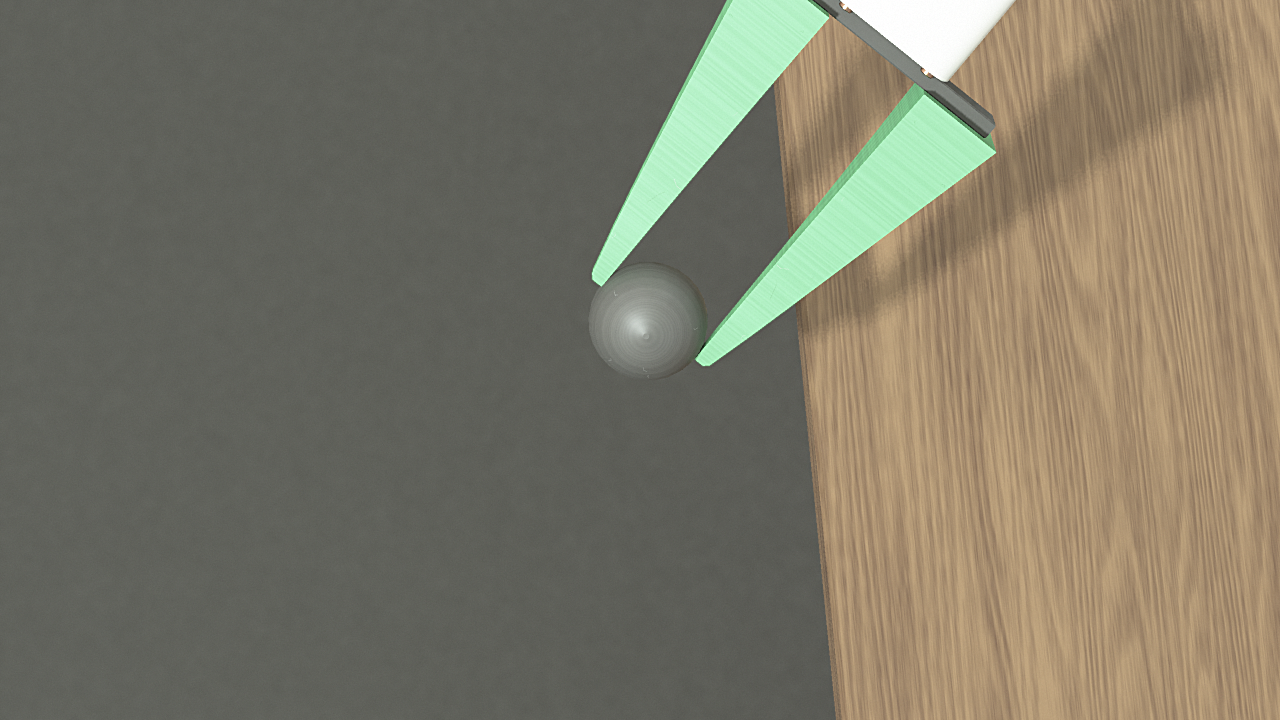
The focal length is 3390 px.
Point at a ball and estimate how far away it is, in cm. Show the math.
Pixel: (648, 321)
Edge pixels: (589, 321), (706, 321)
Size in the image = 706 − 589 = 117 px
Real size ≈ 3.9 cm
Depth = focal length × real size ÷ size in the image = 3390 × 3.9 ÷ 117 = 113.0 cm
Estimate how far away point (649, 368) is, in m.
1.121
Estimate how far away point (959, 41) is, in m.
1.092
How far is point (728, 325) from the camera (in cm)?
112.9
